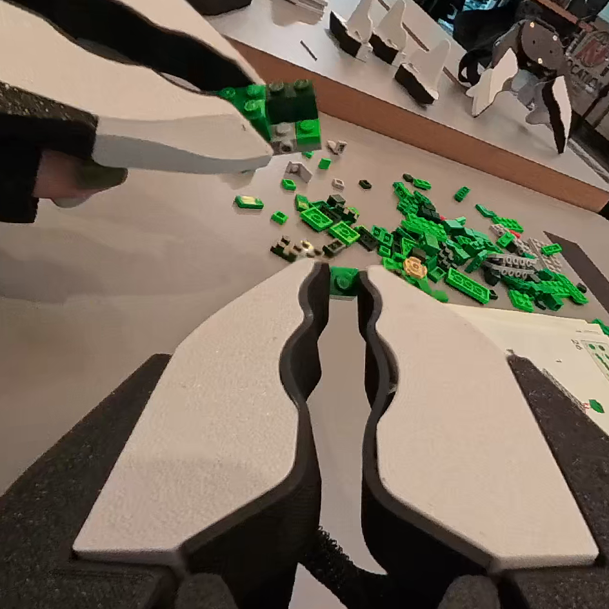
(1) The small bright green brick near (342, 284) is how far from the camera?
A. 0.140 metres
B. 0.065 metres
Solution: A. 0.140 metres
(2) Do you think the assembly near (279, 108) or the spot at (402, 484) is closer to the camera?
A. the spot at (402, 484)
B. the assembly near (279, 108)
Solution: A. the spot at (402, 484)
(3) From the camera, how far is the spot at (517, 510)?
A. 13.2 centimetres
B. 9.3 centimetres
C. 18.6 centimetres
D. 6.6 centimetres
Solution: D. 6.6 centimetres
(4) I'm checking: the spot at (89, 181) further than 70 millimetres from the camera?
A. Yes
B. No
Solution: A. Yes
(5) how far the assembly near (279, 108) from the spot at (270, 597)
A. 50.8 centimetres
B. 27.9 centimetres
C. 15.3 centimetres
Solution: C. 15.3 centimetres
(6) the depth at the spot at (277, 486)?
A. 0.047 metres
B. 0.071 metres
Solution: B. 0.071 metres
